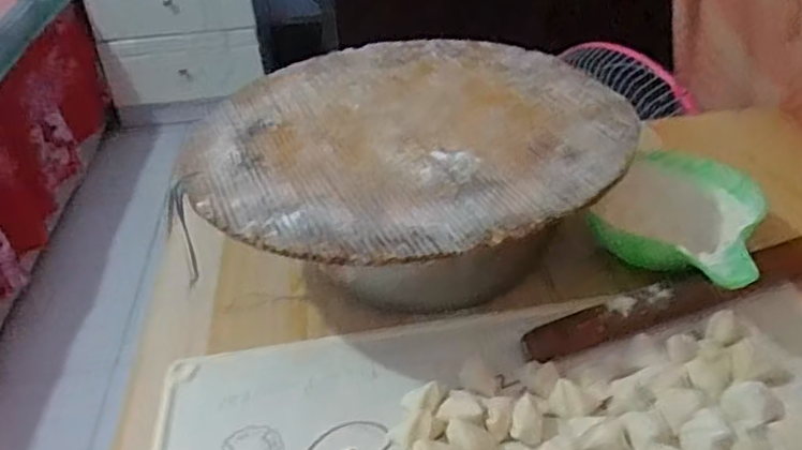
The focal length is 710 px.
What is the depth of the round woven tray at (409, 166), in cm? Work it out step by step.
Edges: (176, 177), (639, 122)
True size: about 38.9 cm
Apparent size = sqrt((639 - 176)^2 + (177 - 122)^2) = 466 px
Distance from the camera = focal length * true size / apparent size = 710 * 38.9 / 466 = 59.3 cm
